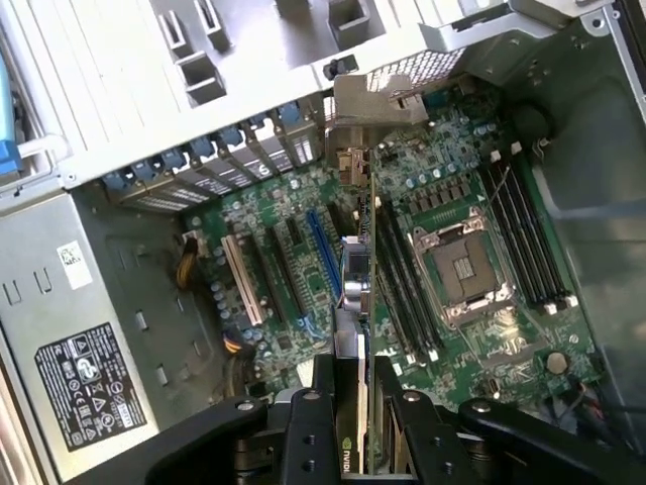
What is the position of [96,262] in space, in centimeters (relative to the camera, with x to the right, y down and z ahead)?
(-13.3, 0.9, 23.2)

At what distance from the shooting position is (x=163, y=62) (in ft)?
1.302

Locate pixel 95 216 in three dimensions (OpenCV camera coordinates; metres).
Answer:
(-0.142, -0.019, 0.247)

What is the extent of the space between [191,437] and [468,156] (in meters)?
0.351

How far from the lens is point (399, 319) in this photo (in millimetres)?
368

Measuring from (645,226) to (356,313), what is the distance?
233mm

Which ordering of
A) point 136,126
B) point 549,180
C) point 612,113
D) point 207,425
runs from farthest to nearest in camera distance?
point 136,126
point 549,180
point 612,113
point 207,425

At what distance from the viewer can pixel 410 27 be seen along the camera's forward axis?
0.725ft

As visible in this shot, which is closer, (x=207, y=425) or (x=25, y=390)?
(x=207, y=425)

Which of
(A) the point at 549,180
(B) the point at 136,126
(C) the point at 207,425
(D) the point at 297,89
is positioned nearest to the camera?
(C) the point at 207,425

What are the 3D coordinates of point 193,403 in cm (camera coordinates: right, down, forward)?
(-9.2, 11.2, 28.2)

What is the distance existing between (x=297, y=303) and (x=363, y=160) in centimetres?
23.3

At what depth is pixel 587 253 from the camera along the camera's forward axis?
13.13 inches

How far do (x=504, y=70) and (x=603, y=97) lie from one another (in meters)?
0.072

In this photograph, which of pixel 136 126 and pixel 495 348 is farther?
pixel 136 126

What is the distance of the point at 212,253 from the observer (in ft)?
1.234

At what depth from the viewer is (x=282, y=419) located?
0.103 metres

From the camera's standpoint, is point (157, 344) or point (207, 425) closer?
point (207, 425)

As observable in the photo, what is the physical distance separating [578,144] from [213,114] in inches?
10.45

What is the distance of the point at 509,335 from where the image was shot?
14.51 inches

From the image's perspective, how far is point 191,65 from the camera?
1.169ft

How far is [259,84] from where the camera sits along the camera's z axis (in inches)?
8.78

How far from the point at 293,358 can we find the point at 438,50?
0.920ft
